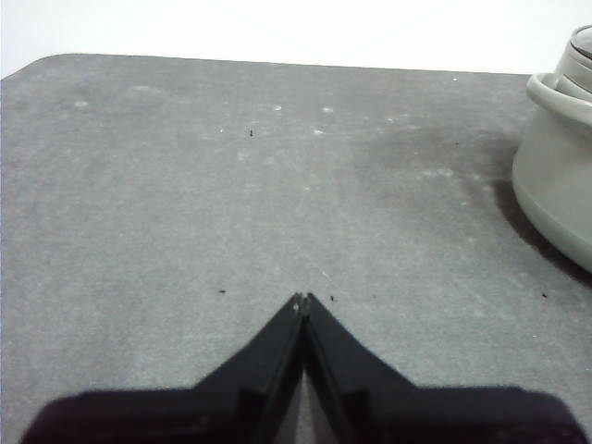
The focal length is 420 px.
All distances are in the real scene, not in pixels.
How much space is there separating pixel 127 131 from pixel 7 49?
40.5 centimetres

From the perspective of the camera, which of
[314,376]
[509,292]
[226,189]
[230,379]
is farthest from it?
[226,189]

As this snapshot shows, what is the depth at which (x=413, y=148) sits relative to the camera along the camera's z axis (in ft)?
1.513

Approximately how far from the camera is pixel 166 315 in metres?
0.254

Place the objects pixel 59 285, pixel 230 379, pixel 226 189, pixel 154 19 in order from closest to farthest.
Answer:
pixel 230 379
pixel 59 285
pixel 226 189
pixel 154 19

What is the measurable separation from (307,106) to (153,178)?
243 millimetres

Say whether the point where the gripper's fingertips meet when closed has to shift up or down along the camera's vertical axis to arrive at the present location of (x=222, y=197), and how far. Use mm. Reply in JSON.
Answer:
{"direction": "up", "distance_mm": 51}

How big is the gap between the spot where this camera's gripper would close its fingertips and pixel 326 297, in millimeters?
153

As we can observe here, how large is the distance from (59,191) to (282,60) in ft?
1.500

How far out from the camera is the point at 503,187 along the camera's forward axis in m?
0.403

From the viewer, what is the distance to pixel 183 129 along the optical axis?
0.463 m

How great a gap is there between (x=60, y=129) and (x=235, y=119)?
0.185 m

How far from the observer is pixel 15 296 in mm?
259

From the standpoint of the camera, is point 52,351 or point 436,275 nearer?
point 52,351

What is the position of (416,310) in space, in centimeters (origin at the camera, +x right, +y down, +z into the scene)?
(7.3, 5.6, 27.0)

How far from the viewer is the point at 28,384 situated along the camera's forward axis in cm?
21.3

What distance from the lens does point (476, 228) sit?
34.6cm

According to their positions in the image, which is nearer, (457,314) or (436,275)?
(457,314)

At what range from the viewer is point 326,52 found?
69.5 centimetres

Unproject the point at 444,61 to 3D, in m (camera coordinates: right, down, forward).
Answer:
(0.237, -0.270, 0.708)

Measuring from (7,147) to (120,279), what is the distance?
0.241 meters

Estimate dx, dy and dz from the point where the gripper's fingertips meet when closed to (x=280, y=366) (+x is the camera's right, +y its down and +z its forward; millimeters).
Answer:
(-6, 0, -37)

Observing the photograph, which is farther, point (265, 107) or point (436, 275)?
point (265, 107)

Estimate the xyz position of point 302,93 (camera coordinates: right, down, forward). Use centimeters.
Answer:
(-0.1, -17.8, 58.1)

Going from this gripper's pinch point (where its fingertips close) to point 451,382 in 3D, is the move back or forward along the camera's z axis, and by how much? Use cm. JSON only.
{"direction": "forward", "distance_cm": 10.6}

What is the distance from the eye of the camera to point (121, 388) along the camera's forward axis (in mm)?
215

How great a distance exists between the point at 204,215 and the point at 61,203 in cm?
11.6
